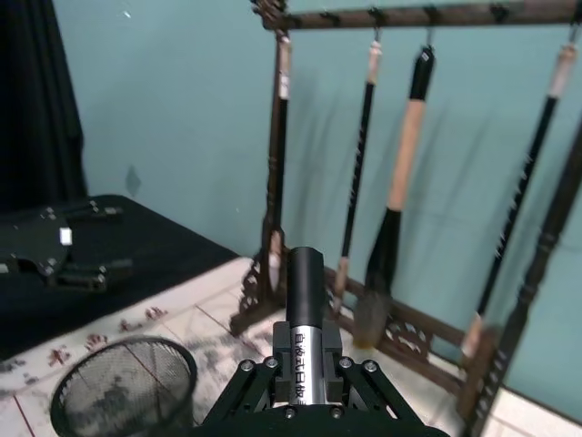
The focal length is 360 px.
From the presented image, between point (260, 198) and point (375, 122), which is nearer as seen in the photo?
point (375, 122)

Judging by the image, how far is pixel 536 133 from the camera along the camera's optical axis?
210mm

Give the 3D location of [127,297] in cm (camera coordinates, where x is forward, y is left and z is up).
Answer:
(47.4, 21.5, -10.5)

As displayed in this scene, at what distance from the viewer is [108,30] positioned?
686 millimetres

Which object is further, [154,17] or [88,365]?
[154,17]

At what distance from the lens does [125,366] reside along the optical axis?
11.23 inches

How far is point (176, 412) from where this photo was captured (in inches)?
8.60

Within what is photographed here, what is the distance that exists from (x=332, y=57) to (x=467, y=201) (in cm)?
22.2

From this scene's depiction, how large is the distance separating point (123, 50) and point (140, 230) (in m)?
0.345

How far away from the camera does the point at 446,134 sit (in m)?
0.359

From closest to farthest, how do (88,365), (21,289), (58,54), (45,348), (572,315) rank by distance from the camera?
(88,365) < (572,315) < (45,348) < (21,289) < (58,54)

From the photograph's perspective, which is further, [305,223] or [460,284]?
[305,223]

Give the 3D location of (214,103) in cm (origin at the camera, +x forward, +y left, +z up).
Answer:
(56.5, 11.8, 18.2)

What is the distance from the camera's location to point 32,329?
407 mm

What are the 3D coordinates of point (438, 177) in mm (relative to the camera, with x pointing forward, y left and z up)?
(375, -157, 44)

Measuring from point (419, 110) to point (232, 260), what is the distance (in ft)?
1.325

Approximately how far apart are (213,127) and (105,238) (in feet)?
0.890

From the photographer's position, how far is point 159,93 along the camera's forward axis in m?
0.641

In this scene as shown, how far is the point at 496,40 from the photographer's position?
1.027 ft

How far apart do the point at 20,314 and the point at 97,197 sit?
1.375ft

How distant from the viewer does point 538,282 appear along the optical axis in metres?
0.239

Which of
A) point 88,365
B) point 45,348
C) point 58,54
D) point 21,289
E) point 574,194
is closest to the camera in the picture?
point 574,194

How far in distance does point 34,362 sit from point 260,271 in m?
0.249
